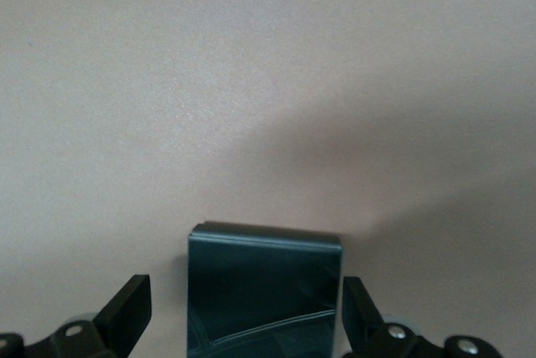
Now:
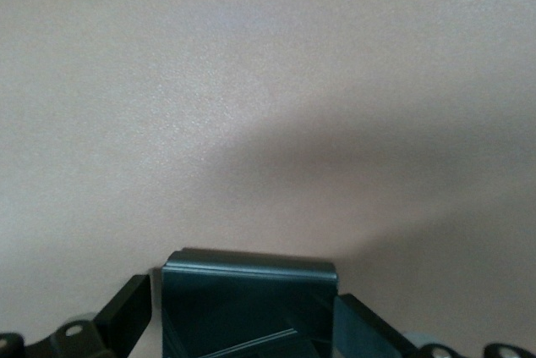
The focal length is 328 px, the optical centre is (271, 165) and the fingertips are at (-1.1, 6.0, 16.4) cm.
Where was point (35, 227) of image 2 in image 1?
[68, 207]
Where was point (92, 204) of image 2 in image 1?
[119, 185]
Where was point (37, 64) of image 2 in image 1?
[67, 63]
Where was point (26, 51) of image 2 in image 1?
[57, 51]
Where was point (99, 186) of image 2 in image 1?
[124, 169]
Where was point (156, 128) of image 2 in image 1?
[173, 116]
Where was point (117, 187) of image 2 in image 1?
[140, 170]
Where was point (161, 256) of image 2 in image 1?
[181, 231]
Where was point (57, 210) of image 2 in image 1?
[88, 191]
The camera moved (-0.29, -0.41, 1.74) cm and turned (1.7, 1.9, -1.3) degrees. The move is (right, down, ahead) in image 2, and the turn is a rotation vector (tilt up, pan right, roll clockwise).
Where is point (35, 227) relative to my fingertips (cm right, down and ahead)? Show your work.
Same point in image 1: (68, 207)
Lens distortion: small, but the shift is too small to rely on once the turn is undone
Depth ≈ 15.4 cm
Right of the camera = (x - centre x) · depth / focal length = (35 - 271) · 15.4 / 328 = -11.1 cm
Down from the camera = (y - centre y) · depth / focal length = (227 - 165) · 15.4 / 328 = 2.9 cm
From the fingertips = (right, down, depth) - fingertips = (-11.1, 2.9, 15.4) - (-1.1, 6.0, 16.4) = (-10.0, -3.1, -1.0) cm
Is that point where the fingertips would close? no
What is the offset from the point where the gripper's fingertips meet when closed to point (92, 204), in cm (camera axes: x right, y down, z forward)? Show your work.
Same point in image 1: (119, 185)
Lens distortion: small
Without the rotation = (119, 185) rotated by (-1.7, -1.9, 1.3) degrees = (105, 192)
Disparity in x = 105 - 92 = 13 px
Pixels from centre = 105 - 271 = -166 px
Depth = (focal length · move right - pixels from centre · move ahead) / disparity = (328 · (-0.29) - (-166) · 1.74) / 13 = (-95.12 - (-288.84)) / 13 = 193.72 / 13 = 14.9 cm
Right of the camera = (x - centre x) · depth / focal length = (92 - 271) · 14.9 / 328 = -8.1 cm
Down from the camera = (y - centre y) · depth / focal length = (204 - 165) · 14.9 / 328 = 1.8 cm
From the fingertips = (right, down, depth) - fingertips = (-8.1, 1.8, 14.9) - (-1.1, 6.0, 16.4) = (-7.0, -4.2, -1.5) cm
Is that point where the fingertips would close? no
